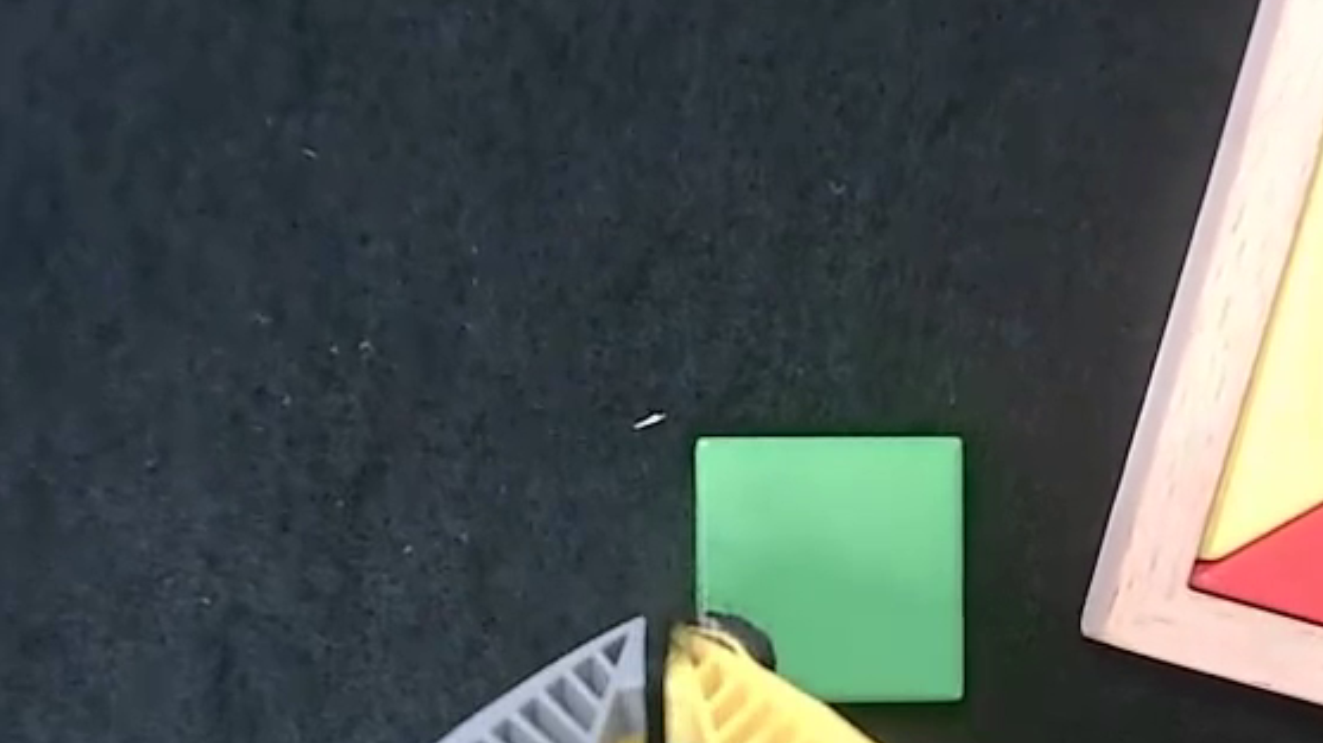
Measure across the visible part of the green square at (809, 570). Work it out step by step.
True size ~ 3.5 cm
Edge pixels: (697, 570), (963, 570)
Size in the image = 963 - 697 = 266 px
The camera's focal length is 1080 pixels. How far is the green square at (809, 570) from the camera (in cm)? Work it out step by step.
Distance = focal length * true size / size in the image = 1080 * 3.5 / 266 = 14.2 cm
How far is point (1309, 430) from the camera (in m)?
0.147
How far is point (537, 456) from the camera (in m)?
0.151
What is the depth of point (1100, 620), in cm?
14.7
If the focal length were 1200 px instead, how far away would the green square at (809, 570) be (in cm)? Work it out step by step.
Distance = focal length * true size / size in the image = 1200 * 3.5 / 266 = 15.8 cm
